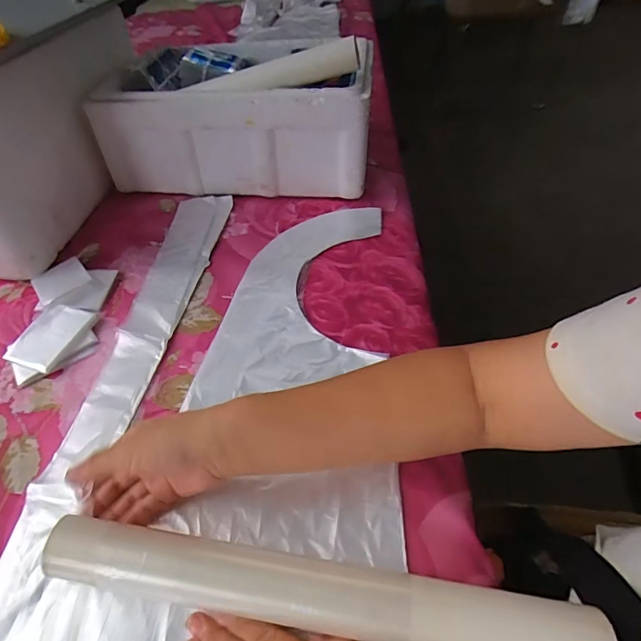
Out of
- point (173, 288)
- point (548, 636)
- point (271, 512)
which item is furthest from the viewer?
point (173, 288)

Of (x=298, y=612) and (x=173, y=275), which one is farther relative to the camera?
(x=173, y=275)

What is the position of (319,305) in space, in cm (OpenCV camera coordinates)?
(-0.3, -2.1, 49.1)

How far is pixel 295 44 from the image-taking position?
0.67 metres

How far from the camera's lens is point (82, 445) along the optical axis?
14.45 inches

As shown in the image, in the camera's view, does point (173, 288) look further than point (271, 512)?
Yes

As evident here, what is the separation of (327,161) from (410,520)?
0.44m

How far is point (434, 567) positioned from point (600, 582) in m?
0.11

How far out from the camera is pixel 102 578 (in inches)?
11.69

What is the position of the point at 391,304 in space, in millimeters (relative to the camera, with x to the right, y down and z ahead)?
(78, -22, 493)

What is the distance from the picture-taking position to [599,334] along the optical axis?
0.26 m

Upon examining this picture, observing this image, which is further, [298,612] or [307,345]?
[307,345]

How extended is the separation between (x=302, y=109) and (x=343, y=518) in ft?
1.47

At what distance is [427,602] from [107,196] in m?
0.63

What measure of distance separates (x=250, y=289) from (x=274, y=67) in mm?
283

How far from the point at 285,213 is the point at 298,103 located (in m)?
0.15

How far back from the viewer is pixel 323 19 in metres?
1.28

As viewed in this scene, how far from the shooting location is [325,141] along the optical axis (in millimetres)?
546

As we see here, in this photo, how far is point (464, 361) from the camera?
33.1cm

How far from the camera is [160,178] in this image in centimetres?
60.4

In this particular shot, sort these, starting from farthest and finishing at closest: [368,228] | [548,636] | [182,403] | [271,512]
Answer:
1. [368,228]
2. [182,403]
3. [271,512]
4. [548,636]

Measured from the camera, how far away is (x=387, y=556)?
337 mm

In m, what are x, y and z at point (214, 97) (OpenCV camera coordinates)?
(-0.137, -0.289, 0.507)
